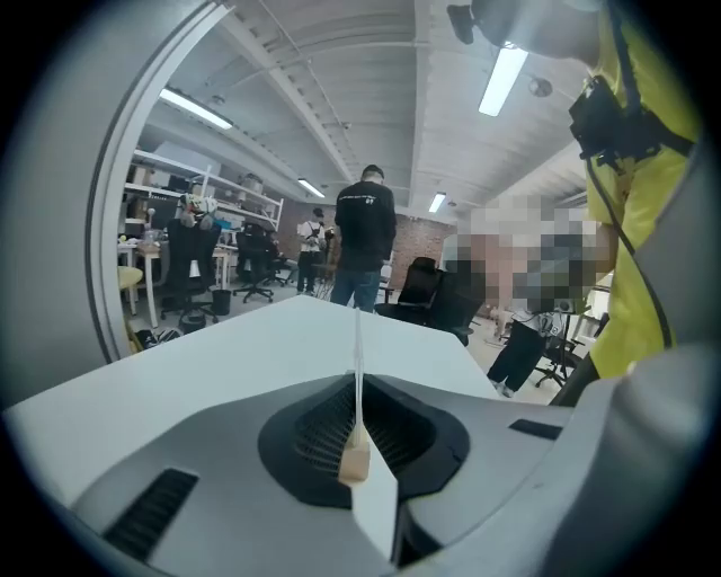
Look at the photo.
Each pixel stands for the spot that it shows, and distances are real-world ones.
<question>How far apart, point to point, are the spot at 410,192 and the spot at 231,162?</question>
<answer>About 3.96 m</answer>
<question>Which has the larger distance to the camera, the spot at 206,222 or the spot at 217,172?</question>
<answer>The spot at 217,172</answer>
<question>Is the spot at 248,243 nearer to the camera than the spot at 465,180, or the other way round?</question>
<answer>The spot at 248,243</answer>
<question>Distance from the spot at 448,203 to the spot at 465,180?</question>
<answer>About 0.68 m</answer>
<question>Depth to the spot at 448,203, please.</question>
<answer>About 3.35 m</answer>
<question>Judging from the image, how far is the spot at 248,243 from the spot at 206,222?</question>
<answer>About 0.95 m</answer>
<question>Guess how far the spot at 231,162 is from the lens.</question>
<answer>About 2.50 m</answer>
